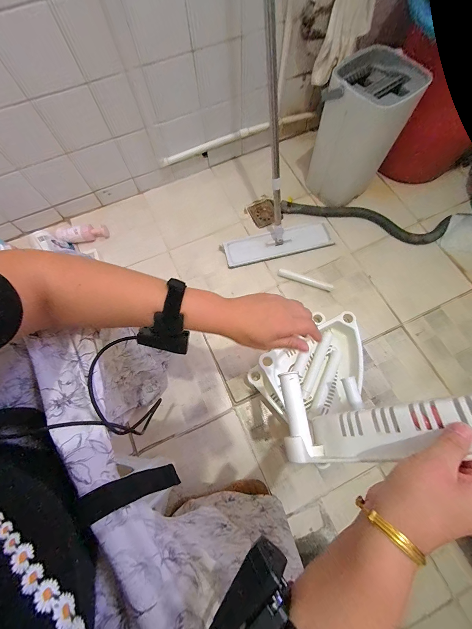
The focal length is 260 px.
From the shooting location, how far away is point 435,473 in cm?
21.0

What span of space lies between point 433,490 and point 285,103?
127.2cm

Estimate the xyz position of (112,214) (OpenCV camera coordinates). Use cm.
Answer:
(-51.4, -41.8, 107.9)

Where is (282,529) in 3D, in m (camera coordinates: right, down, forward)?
(0.089, 0.415, 0.499)

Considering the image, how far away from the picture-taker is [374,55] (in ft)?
2.362

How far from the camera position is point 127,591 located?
0.261 m

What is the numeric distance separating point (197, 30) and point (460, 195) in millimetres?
1142

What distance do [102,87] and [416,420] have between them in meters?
1.065

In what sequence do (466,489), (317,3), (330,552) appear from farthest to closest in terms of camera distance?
(317,3), (330,552), (466,489)

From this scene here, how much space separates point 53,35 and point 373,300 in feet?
3.724

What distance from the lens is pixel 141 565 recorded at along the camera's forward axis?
273 millimetres

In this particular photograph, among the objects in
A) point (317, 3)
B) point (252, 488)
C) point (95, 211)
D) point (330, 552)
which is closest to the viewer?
point (330, 552)

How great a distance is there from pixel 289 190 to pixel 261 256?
1.146 ft

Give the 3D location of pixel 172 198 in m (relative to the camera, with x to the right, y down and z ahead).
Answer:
(-0.266, -0.485, 1.082)

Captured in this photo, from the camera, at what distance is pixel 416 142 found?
942 millimetres

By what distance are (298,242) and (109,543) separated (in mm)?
927

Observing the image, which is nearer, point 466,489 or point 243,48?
point 466,489

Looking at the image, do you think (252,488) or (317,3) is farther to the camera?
(317,3)

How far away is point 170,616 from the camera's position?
249 mm

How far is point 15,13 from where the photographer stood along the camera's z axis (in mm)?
559

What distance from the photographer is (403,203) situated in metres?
1.043

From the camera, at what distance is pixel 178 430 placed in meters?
0.759
